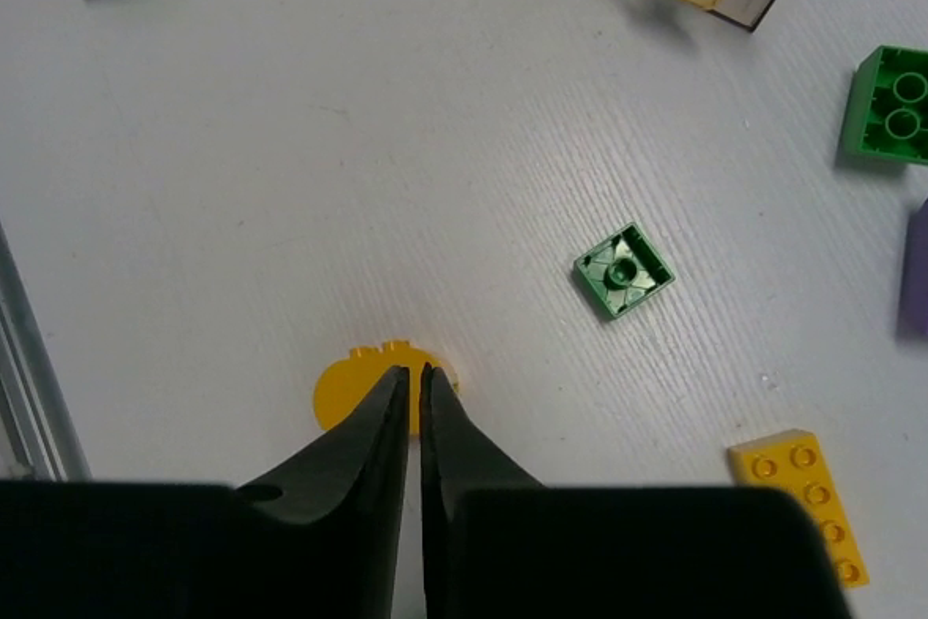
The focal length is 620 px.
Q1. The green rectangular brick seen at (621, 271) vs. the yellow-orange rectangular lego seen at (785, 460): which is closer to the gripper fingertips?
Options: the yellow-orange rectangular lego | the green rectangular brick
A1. the green rectangular brick

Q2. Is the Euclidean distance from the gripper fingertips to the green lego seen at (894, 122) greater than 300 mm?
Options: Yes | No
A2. No

